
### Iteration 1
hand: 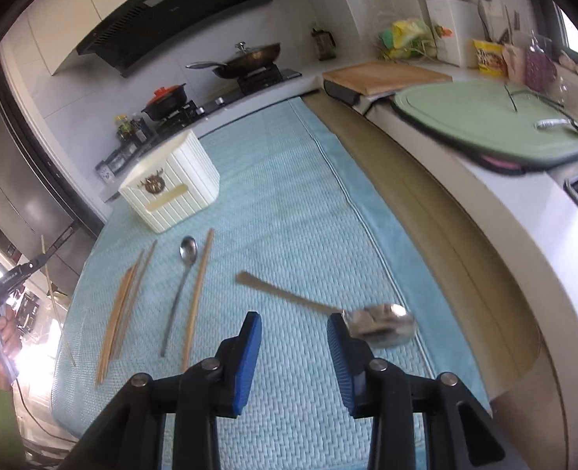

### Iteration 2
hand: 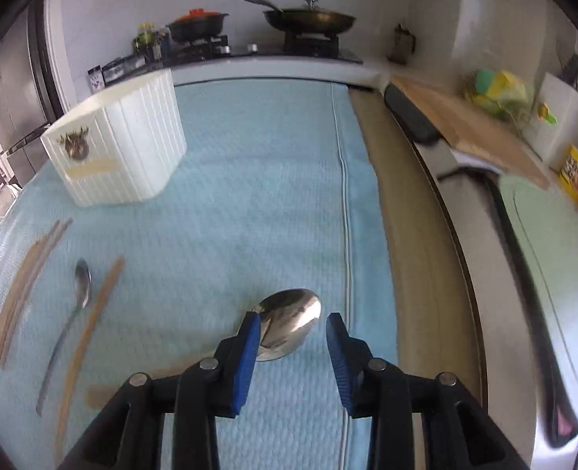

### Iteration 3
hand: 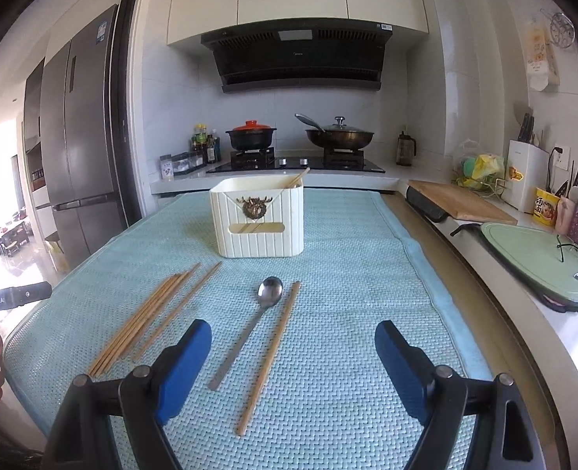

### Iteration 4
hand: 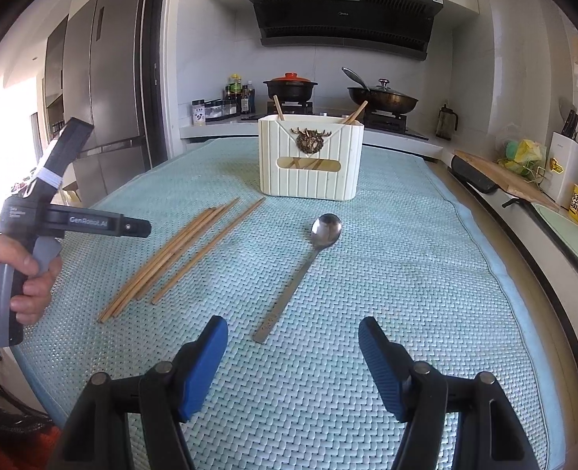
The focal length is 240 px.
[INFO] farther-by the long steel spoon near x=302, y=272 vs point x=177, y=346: 0.082 m
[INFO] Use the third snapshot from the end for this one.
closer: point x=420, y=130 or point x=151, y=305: Point x=151, y=305
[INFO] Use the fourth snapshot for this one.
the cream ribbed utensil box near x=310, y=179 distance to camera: 0.370 m
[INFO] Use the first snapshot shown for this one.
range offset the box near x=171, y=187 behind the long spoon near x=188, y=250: 0.052 m
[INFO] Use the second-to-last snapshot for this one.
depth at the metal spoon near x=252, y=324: 0.284 m
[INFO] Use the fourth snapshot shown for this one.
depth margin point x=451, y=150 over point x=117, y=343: 0.497 m
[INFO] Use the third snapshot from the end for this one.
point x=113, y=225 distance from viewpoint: 0.220 m
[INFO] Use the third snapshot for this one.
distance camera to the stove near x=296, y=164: 0.995 m
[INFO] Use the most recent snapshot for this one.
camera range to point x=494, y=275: 0.232 m
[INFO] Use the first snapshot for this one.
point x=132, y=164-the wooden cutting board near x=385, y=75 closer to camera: The wooden cutting board near x=385, y=75
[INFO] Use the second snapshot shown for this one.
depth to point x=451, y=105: 0.300 m
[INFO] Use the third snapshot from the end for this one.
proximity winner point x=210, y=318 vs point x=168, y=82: Point x=210, y=318
